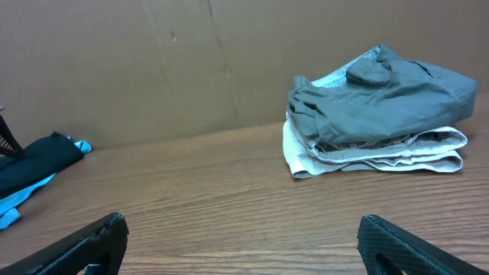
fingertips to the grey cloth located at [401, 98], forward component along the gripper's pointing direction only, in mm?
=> Approx. 324 millimetres.
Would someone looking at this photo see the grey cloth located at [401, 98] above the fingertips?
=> Yes.
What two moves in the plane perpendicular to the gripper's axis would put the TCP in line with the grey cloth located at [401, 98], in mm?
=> The gripper should go 259 millimetres right and 39 millimetres down.
